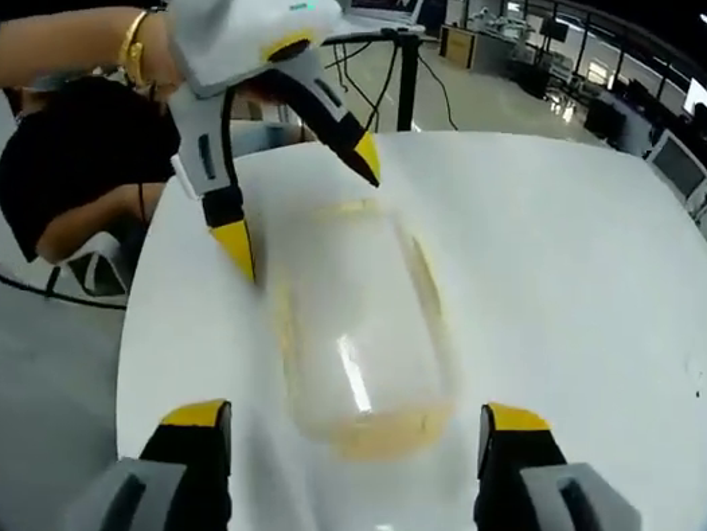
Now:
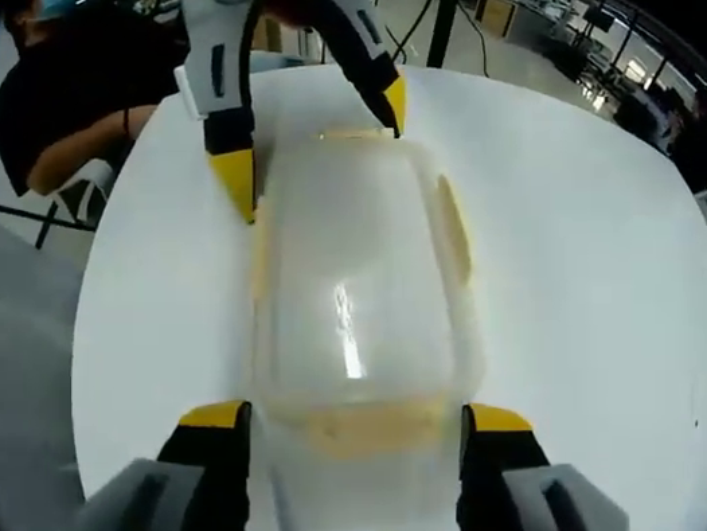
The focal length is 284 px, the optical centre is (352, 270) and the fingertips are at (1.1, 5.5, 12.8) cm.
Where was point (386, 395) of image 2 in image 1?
[389, 410]
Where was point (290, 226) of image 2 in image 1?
[296, 282]
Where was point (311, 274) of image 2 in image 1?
[319, 321]
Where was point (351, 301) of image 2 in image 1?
[354, 339]
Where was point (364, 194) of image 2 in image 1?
[350, 248]
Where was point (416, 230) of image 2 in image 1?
[398, 276]
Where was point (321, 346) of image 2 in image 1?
[335, 377]
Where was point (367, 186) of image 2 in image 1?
[352, 241]
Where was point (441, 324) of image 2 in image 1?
[425, 350]
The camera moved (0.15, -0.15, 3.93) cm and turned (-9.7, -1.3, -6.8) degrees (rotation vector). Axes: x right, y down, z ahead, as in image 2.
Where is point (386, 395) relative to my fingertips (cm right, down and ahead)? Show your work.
In image 1: (389, 410)
Lens distortion: too large to triangulate
Depth ≈ 12.6 cm
Right of the camera ≈ 1.6 cm
Down from the camera ≈ 6.0 cm
Offset = (right, down, depth) - fingertips = (1.6, 6.0, 12.6) - (1.1, 5.5, 12.8) = (0.5, 0.5, -0.2) cm
Would closing now pinch that exact spot? yes
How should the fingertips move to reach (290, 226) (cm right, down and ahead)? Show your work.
In image 1: (296, 282)
Lens distortion: small
With the camera's turn undone = (296, 282) rotated by (9.7, 1.3, 6.8) degrees = (304, 227)
Shift in x = 304 - 290 = 14 px
Pixels from centre = 304 - 352 = -48 px
Depth = (focal length · move right - pixels from centre · move ahead) / shift = (284 · 0.15 - (-48) · 3.93) / 14 = (42.6 - (-188.64)) / 14 = 231.24 / 14 = 16.5 cm
Right of the camera = (x - centre x) · depth / focal length = (290 - 352) · 16.5 / 284 = -3.6 cm
Down from the camera = (y - centre y) · depth / focal length = (226 - 270) · 16.5 / 284 = -2.6 cm
Offset = (right, down, depth) - fingertips = (-3.6, -2.6, 16.5) - (1.1, 5.5, 12.8) = (-4.7, -8.1, 3.7) cm
Would closing now pinch that exact spot? no
